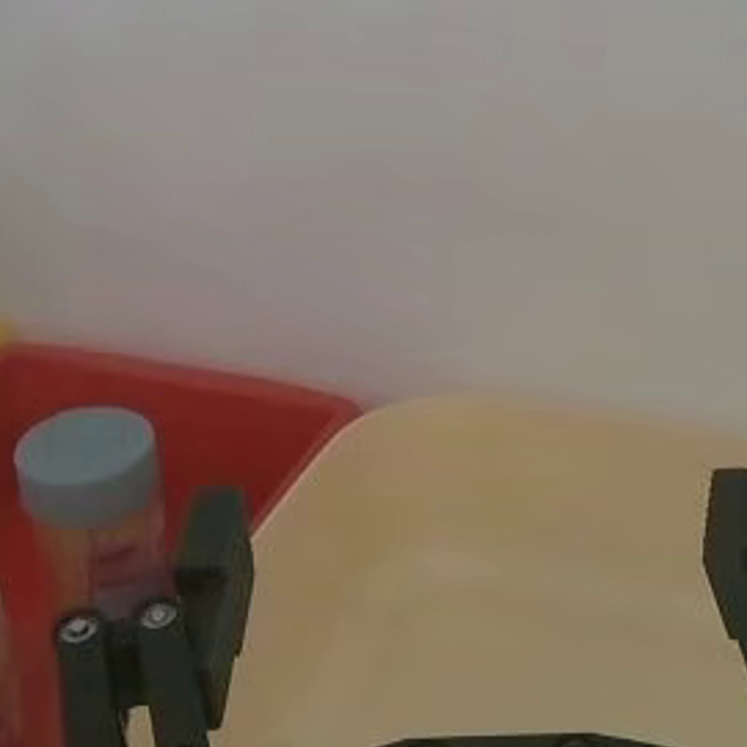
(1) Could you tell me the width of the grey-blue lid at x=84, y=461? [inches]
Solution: About 1.9 inches.
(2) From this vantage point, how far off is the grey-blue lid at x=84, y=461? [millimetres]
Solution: Maybe 382 millimetres.
